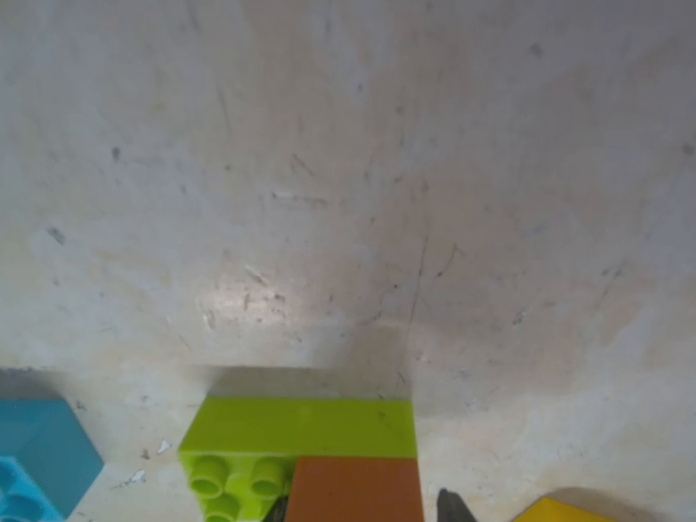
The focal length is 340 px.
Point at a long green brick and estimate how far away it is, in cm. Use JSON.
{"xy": [247, 437], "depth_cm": 9.1}
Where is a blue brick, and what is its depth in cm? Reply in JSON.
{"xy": [7, 458], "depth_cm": 9.5}
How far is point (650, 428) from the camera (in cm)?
11.1
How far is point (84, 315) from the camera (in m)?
0.092
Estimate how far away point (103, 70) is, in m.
0.063
